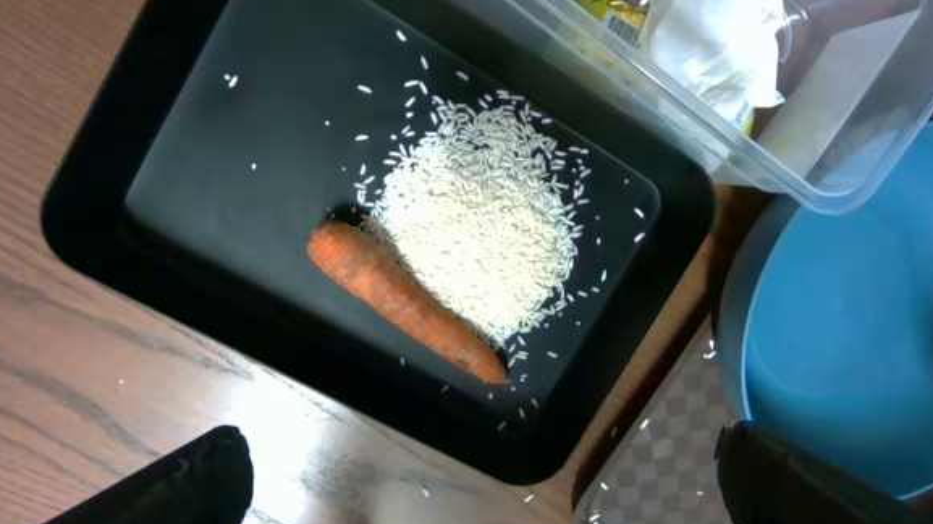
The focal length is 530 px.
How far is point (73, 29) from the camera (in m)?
0.25
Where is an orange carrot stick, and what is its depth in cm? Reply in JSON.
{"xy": [353, 259], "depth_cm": 25.2}
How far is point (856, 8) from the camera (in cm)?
25.8
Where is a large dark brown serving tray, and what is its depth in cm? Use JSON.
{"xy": [177, 223], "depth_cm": 26.8}
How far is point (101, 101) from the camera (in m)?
0.22
